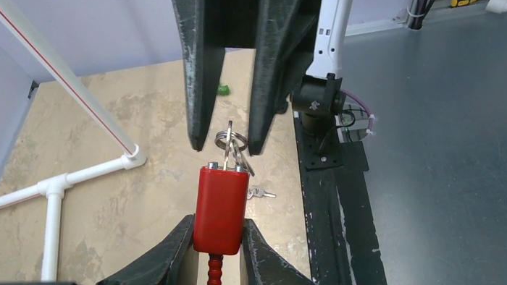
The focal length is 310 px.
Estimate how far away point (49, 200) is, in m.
0.644
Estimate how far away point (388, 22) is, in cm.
73.1
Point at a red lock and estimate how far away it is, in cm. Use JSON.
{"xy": [224, 184], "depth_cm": 10.9}
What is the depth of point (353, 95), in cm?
65.4
